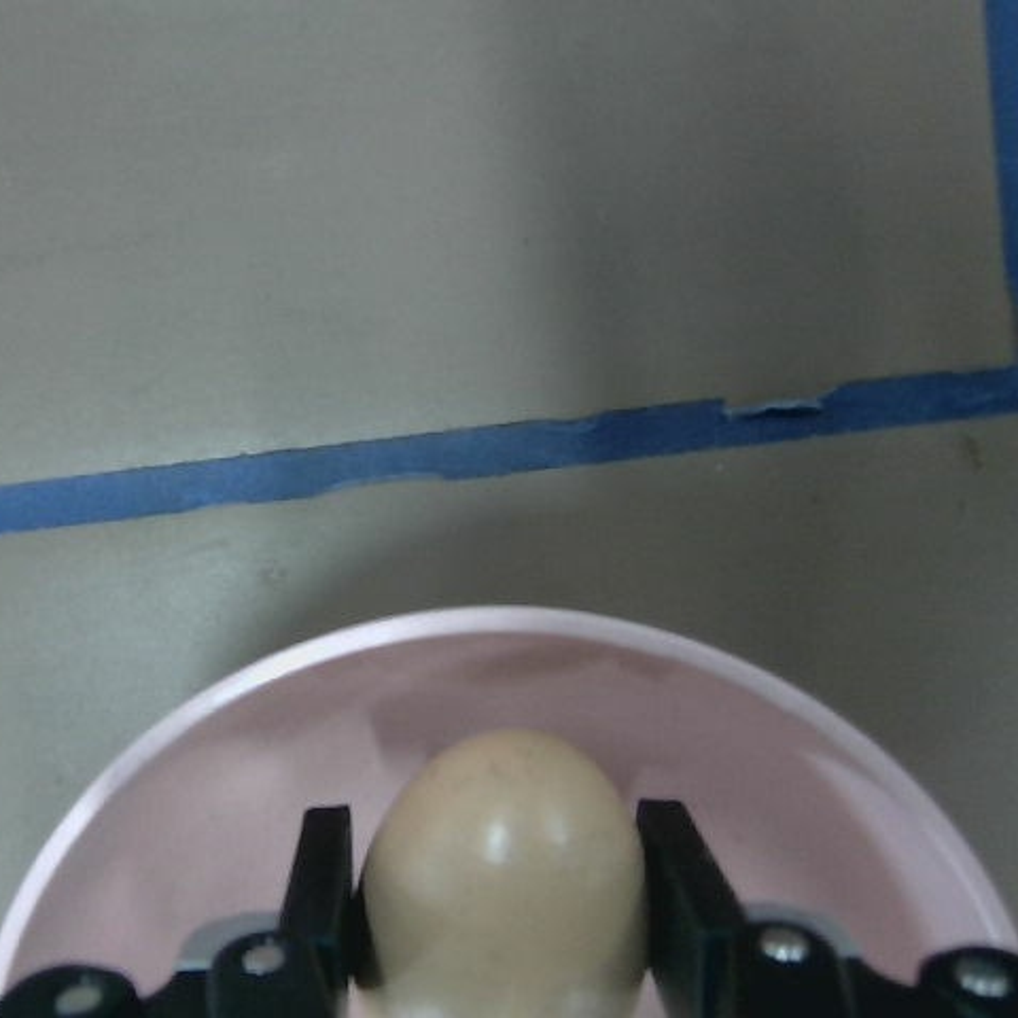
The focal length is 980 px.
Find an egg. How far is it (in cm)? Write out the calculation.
Location: (505, 864)
Endpoints: (363, 873), (643, 873)
Size in pixels = 643 - 363 = 280 px
Real size ≈ 3.9 cm
Depth = focal length · real size / size in pixels = 980 · 3.9 / 280 = 13.7 cm
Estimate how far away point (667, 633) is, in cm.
18.5
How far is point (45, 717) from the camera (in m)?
0.20
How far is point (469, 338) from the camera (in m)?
0.20
